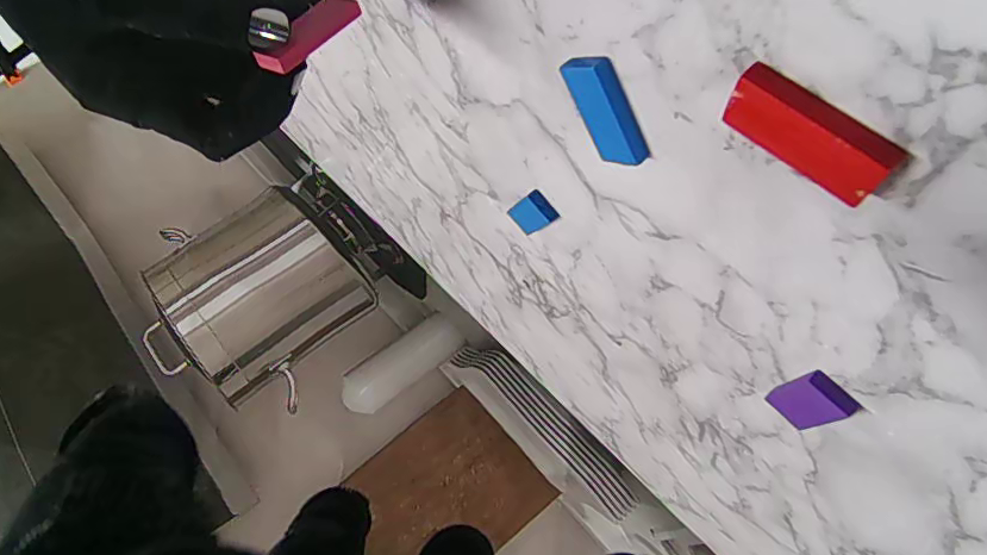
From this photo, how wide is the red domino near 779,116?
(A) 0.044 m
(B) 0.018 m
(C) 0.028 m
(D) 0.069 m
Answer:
B
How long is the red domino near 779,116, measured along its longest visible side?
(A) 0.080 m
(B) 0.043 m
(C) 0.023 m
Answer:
B
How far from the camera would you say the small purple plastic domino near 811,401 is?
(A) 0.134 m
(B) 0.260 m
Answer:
B
